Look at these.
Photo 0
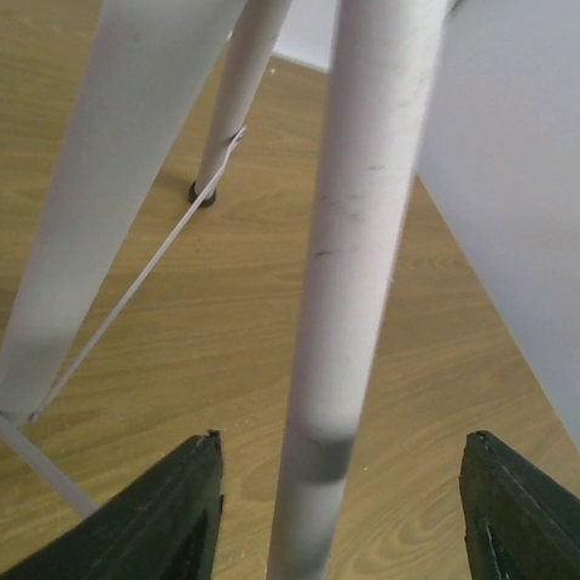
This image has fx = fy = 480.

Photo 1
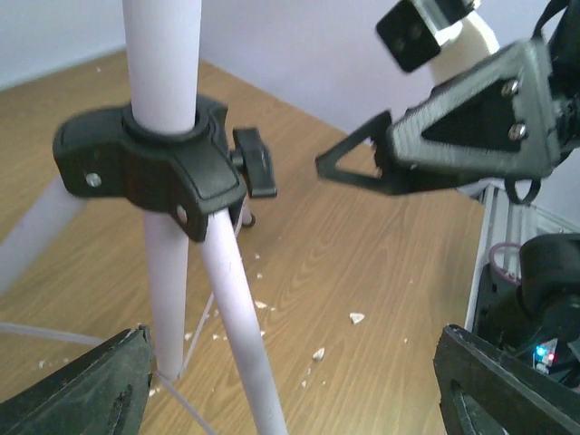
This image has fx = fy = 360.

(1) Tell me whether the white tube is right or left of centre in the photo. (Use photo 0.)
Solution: Right
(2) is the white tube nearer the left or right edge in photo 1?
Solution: Left
